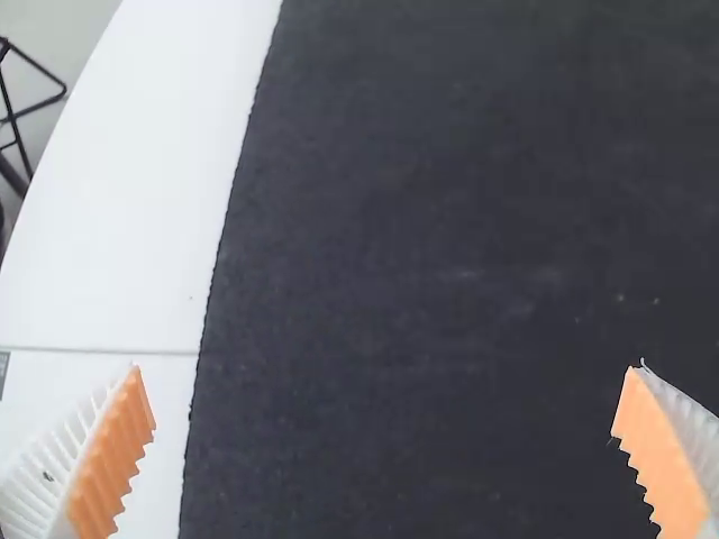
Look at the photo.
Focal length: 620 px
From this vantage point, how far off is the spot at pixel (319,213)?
Approximately 18.1in.
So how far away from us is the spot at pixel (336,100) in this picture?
Approximately 20.5in.
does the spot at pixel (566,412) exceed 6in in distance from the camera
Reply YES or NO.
YES.
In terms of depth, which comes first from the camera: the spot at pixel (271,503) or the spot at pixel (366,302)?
The spot at pixel (271,503).
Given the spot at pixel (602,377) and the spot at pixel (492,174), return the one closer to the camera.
The spot at pixel (602,377).
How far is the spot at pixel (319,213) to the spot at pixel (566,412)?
Approximately 9.0in.
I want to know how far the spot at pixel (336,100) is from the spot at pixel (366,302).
Approximately 8.0in.
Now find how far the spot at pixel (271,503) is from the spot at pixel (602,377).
Approximately 8.7in.
